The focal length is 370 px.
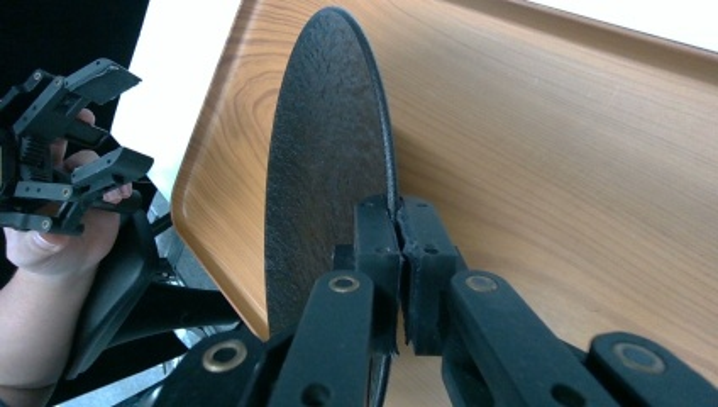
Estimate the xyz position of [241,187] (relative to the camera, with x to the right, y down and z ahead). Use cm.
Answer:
(-9.8, -1.3, 30.7)

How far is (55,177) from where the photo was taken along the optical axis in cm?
25.9

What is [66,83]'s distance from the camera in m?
0.236

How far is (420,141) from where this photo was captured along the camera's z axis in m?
0.216

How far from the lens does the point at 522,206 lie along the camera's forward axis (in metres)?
0.183

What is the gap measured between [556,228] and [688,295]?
2.11 inches

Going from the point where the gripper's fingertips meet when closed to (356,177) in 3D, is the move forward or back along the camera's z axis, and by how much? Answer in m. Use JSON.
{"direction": "forward", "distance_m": 0.036}

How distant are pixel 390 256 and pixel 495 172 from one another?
132 millimetres

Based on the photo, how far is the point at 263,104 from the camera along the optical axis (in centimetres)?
29.5

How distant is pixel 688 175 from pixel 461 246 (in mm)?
100

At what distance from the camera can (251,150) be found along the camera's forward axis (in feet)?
0.987

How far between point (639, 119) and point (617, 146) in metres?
0.014

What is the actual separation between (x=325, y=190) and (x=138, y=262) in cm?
25.8

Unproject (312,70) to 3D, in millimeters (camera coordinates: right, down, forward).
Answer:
(-23, -65, 181)

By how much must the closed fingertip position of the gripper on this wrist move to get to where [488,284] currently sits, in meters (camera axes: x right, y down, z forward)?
(0.017, 0.009, -0.040)

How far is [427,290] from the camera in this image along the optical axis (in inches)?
3.10

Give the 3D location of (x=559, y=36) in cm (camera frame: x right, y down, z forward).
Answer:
(9.7, -8.0, 17.6)

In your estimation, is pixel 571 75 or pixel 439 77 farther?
pixel 439 77

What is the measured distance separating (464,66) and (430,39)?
0.095 feet

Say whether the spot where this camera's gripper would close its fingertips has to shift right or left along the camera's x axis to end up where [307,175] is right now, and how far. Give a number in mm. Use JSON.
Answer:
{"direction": "left", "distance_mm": 36}

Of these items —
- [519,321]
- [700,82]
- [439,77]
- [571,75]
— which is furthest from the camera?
[439,77]

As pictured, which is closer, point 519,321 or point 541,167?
point 519,321

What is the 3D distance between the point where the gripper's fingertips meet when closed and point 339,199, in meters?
0.058

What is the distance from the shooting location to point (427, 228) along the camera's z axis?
90mm

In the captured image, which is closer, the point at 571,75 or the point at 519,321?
the point at 519,321

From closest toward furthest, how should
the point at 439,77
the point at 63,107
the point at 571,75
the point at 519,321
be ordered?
1. the point at 519,321
2. the point at 571,75
3. the point at 439,77
4. the point at 63,107

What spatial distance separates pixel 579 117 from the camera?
17.1 cm
